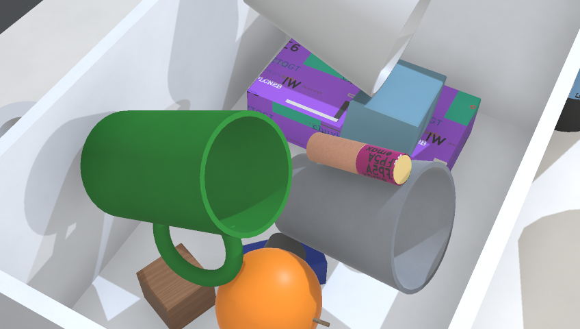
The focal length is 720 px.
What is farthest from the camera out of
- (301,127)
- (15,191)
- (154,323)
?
(301,127)

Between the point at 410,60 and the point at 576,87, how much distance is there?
0.443 ft

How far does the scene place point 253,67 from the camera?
0.633 meters

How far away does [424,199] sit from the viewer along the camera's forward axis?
46.1cm

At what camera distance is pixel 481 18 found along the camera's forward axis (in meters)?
0.551

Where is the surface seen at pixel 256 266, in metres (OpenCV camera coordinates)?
(-0.020, 0.059, 0.414)

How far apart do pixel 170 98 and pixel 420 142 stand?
0.622ft

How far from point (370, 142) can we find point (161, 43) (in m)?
0.154

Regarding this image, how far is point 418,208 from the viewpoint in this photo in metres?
0.465

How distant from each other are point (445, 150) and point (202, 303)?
8.34 inches

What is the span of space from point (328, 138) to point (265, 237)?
0.473 feet

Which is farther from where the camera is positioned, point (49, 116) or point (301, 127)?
point (301, 127)

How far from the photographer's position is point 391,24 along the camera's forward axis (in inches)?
16.51

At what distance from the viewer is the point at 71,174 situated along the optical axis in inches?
17.49

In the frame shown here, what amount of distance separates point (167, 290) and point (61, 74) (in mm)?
276

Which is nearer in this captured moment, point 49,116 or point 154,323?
point 49,116

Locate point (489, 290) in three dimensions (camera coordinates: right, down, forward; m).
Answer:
(0.144, 0.091, 0.520)

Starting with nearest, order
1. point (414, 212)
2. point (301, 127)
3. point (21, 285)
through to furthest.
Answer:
point (21, 285), point (414, 212), point (301, 127)

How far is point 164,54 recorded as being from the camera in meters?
0.489

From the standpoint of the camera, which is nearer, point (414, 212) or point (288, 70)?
point (414, 212)

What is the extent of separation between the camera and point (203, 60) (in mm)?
544

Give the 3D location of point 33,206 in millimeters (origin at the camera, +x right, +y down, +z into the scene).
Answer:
(-150, 25, 422)

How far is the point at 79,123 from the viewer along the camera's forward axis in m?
0.431
